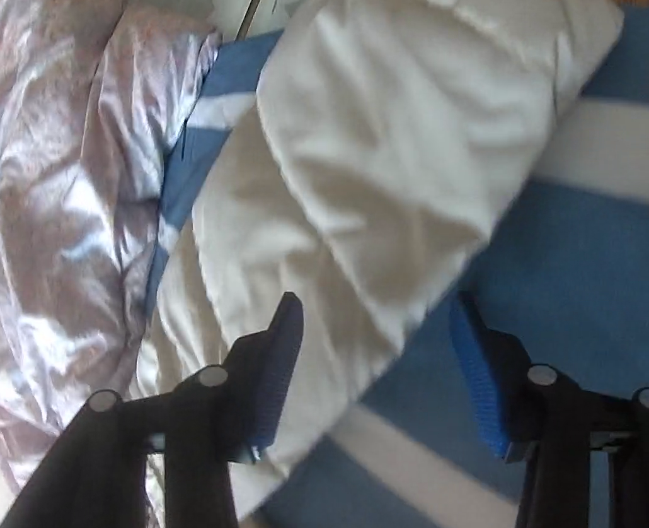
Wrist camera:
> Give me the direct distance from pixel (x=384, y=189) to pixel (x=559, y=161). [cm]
6.0
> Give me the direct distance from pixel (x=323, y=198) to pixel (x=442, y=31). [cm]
7.4
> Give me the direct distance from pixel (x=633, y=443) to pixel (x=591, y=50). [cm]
10.1
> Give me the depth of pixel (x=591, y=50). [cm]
7.6
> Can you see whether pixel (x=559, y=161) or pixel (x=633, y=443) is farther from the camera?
pixel (x=559, y=161)
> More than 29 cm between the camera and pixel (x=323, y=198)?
nope
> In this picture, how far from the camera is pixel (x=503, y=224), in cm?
12.1
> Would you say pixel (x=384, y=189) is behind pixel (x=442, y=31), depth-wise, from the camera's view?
yep
